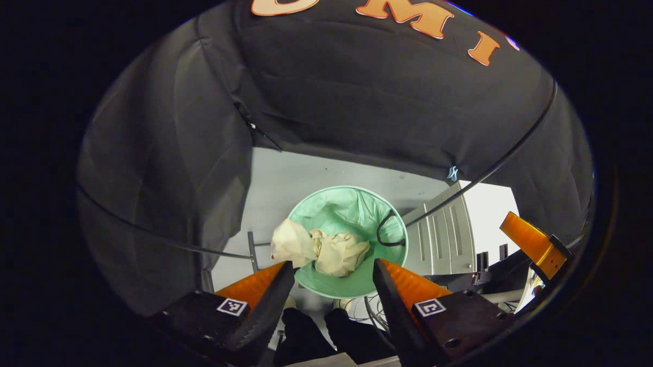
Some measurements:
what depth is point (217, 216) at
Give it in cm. Maybe 69.8 centimeters.
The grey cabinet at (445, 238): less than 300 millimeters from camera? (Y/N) N
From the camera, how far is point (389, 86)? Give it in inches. About 20.4 inches.
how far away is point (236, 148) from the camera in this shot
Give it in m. 0.750 meters from the camera.
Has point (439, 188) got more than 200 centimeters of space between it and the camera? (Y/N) N
